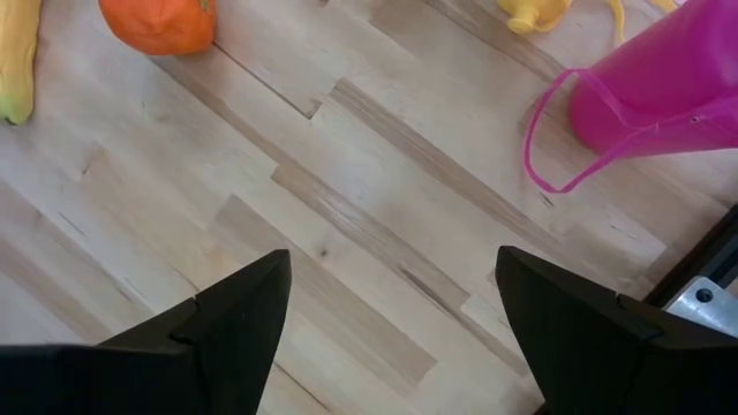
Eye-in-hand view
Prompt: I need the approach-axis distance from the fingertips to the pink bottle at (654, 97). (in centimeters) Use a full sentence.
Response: Only counting the approach direction, the pink bottle at (654, 97) is forward of the fingertip plane by 7.8 centimeters.

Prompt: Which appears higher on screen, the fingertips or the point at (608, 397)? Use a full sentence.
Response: The fingertips are higher in the photo.

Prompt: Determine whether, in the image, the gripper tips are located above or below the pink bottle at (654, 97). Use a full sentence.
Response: In the image, the gripper tips are below the pink bottle at (654, 97).

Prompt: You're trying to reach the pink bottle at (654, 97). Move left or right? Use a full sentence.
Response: In the photo, the pink bottle at (654, 97) is found to the right of the gripper.

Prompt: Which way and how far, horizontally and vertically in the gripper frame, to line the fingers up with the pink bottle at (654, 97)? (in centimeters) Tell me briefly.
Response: You'd move 11.8 centimeters right and 4.2 centimeters up.

